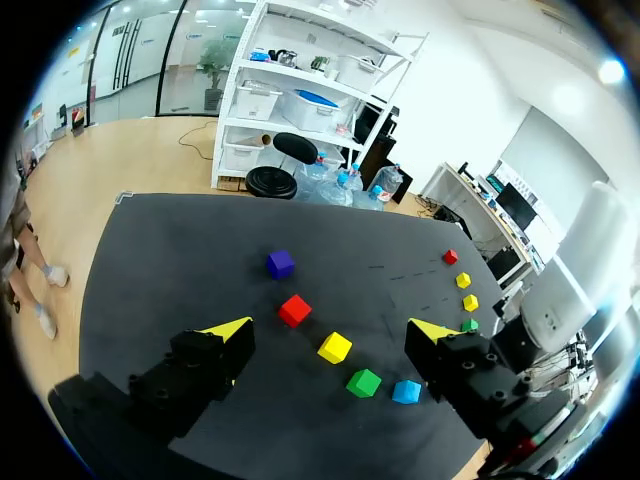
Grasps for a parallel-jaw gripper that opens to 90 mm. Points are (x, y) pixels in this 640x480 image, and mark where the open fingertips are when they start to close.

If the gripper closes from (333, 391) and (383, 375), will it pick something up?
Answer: Yes

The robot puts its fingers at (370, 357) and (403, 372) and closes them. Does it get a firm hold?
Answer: No

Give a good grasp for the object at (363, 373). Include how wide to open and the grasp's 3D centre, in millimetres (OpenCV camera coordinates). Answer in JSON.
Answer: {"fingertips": [[341, 375], [377, 392]], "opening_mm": 63, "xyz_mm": [42, 193, 242]}

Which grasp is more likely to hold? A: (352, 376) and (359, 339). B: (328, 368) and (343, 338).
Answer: B

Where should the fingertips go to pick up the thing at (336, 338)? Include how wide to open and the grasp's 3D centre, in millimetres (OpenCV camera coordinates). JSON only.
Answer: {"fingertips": [[315, 339], [346, 359]], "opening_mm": 53, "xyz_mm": [2, 146, 265]}

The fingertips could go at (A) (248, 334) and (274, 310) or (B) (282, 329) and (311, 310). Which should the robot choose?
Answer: B

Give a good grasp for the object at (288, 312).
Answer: [[279, 301], [306, 327]]

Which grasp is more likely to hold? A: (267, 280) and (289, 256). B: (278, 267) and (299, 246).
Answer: A

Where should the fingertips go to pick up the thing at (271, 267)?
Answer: [[259, 272], [294, 259]]

